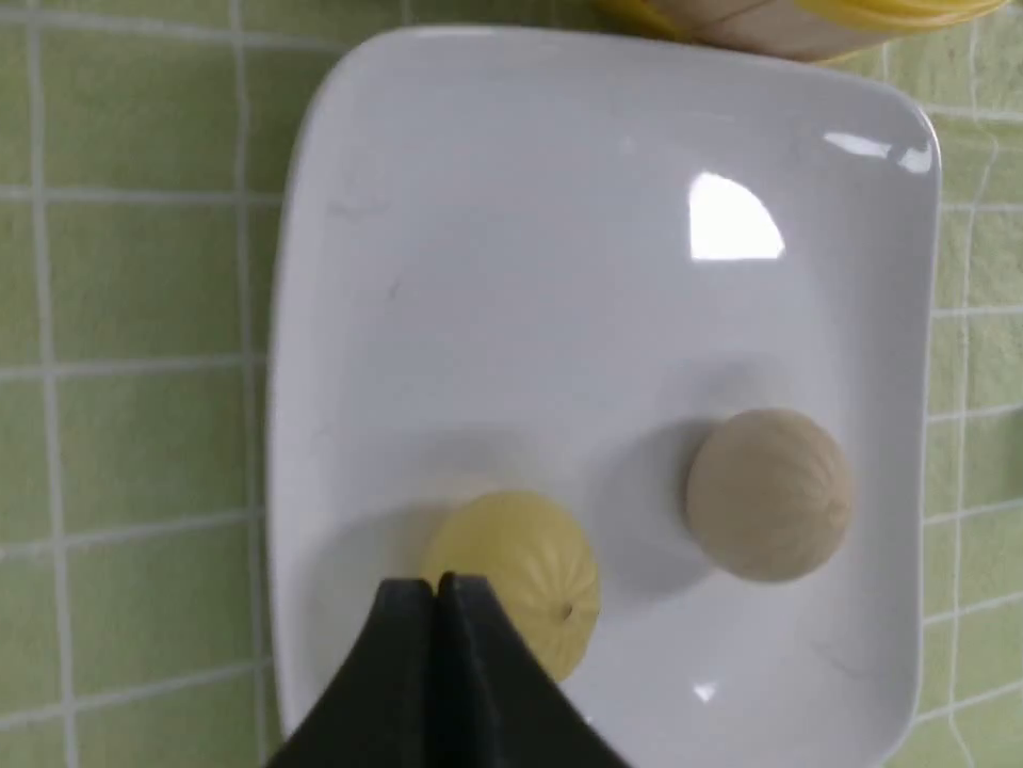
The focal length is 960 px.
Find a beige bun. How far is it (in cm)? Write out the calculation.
Position in the image: (768, 494)
Opposite edges: (768, 409), (768, 582)
Span in pixels = 582 − 409 = 173 px
True span ≈ 5.3 cm
Depth = focal length × true span / span in pixels = 960 × 5.3 / 173 = 29.4 cm
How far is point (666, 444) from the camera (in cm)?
30.8
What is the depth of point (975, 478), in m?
0.39
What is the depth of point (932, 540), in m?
0.38
